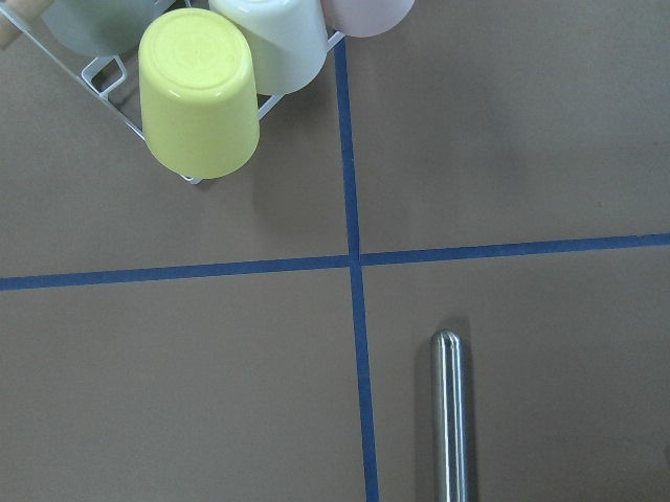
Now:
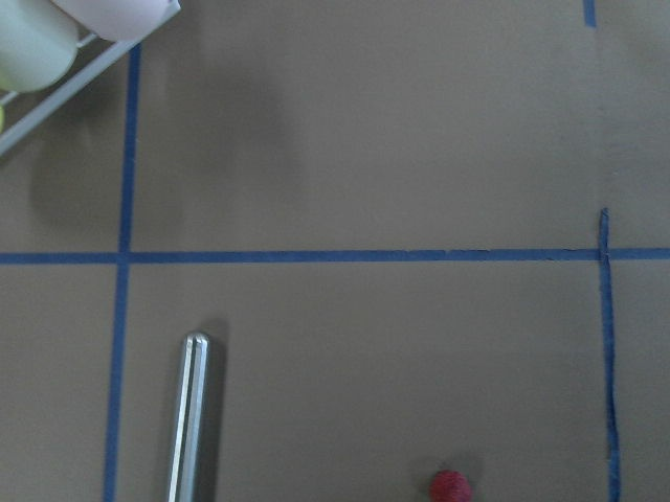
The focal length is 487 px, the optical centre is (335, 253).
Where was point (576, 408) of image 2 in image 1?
out of view
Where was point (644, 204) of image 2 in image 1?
out of view
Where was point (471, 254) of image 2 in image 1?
out of view
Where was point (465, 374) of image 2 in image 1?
out of view
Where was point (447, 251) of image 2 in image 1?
out of view
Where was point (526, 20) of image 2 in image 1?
out of view
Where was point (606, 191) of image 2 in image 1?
out of view
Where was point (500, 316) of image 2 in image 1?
out of view
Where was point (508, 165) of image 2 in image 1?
out of view
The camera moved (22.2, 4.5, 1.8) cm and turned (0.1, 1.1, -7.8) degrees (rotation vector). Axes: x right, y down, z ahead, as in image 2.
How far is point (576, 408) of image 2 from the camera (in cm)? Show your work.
Same point in image 1: out of view, so can't triangulate
Depth ≈ 37.6 cm
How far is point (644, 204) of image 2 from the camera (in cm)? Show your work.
Same point in image 1: out of view, so can't triangulate
Depth ≈ 39.3 cm
